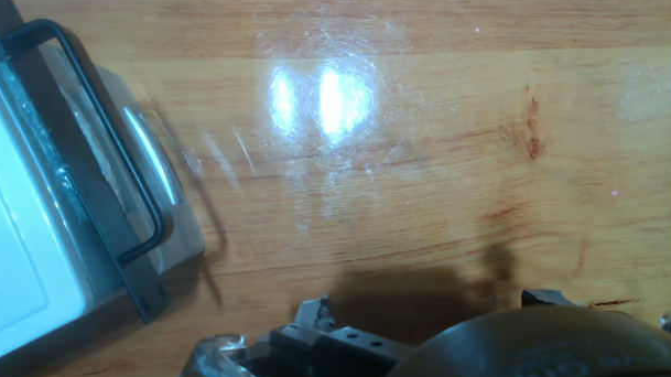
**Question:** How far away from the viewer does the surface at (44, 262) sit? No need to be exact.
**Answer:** It's about 226 mm away.

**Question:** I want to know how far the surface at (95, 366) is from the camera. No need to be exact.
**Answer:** I'd estimate 432 mm.

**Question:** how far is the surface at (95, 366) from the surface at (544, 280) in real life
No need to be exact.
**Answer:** The distance is about 393 mm.

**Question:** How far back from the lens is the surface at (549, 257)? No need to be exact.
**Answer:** Roughly 426 mm.

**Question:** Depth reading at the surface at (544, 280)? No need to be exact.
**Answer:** Somewhere near 427 mm.

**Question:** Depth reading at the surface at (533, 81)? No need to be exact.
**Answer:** Maybe 422 mm.

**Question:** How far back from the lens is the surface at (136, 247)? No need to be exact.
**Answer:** Depth: 264 mm.

